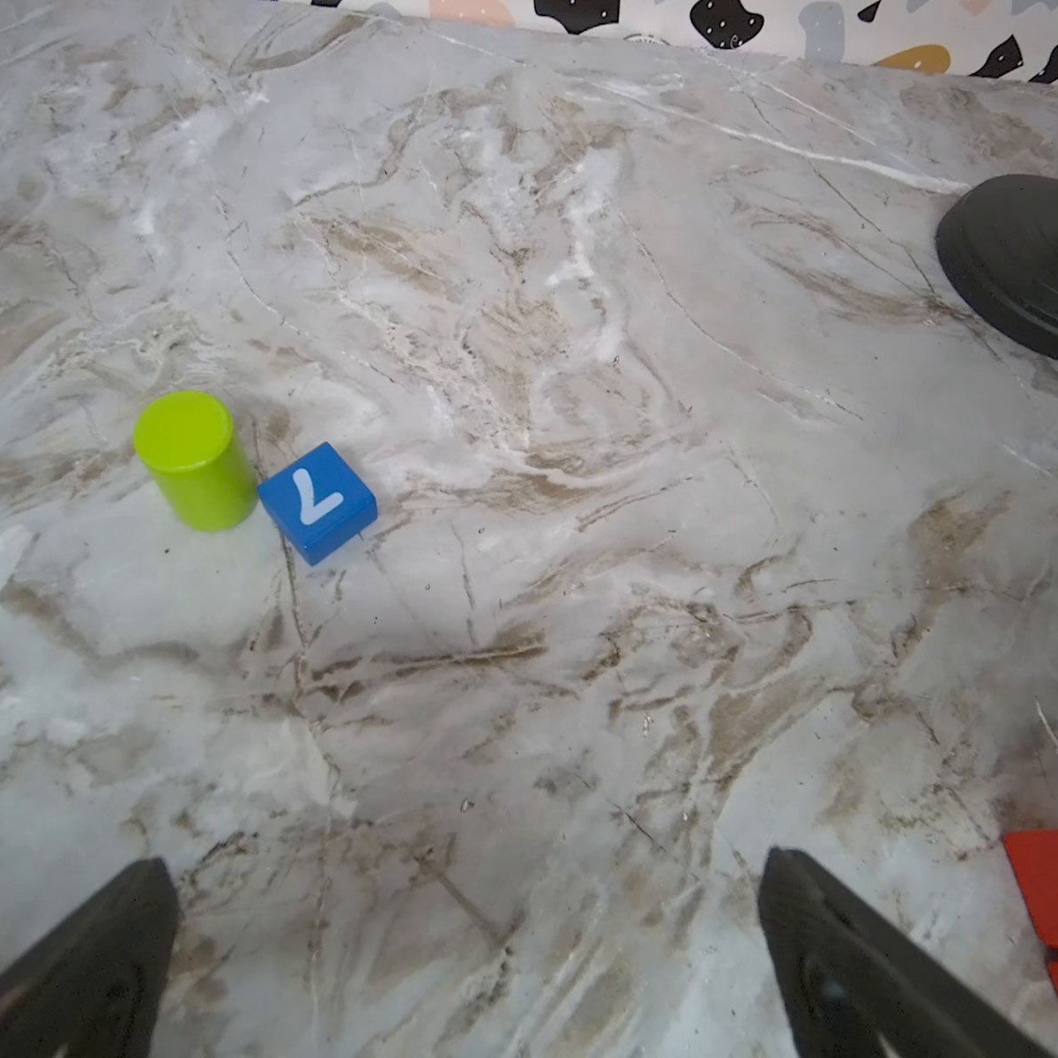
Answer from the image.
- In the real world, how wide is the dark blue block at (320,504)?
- Looks like 31 millimeters.
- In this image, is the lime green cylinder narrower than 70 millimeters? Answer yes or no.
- Yes.
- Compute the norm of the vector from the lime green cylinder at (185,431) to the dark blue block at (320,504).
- Straight line: 46 millimeters.
